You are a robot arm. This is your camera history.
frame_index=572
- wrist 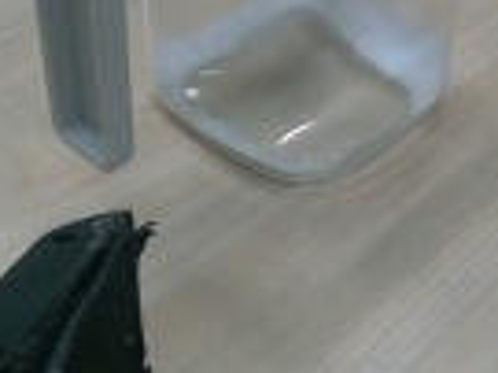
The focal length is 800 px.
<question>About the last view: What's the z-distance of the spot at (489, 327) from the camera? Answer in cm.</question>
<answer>About 17.7 cm</answer>
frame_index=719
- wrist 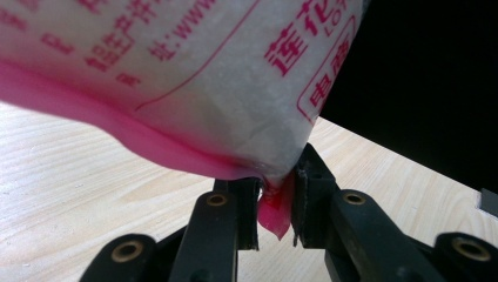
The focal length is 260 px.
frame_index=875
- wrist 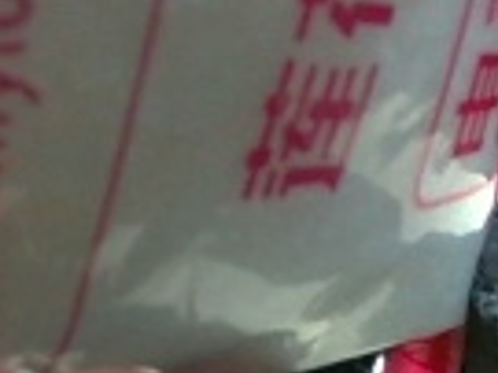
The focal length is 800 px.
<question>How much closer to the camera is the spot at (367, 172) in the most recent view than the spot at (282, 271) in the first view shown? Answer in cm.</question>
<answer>12.3 cm</answer>
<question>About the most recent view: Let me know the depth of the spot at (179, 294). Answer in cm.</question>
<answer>About 6.4 cm</answer>
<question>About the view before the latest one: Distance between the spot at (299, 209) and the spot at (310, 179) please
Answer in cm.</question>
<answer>About 1.3 cm</answer>
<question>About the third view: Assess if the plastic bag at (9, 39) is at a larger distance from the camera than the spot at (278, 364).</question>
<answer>No</answer>
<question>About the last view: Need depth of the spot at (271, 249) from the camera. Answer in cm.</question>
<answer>About 6.6 cm</answer>
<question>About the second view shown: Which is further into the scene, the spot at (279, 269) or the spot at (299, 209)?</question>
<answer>The spot at (279, 269)</answer>
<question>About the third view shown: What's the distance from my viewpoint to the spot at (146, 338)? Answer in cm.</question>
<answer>About 6.4 cm</answer>
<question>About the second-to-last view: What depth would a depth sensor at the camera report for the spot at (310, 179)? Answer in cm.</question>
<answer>About 7.5 cm</answer>
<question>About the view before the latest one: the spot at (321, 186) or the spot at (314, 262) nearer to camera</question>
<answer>The spot at (321, 186)</answer>
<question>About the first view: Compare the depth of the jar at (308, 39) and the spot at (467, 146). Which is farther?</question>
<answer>The spot at (467, 146)</answer>
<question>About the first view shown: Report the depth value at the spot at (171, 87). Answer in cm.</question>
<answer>About 21.6 cm</answer>
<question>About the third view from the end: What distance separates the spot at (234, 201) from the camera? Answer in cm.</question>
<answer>About 20.7 cm</answer>
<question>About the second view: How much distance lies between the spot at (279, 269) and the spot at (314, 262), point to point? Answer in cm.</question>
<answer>About 2.3 cm</answer>
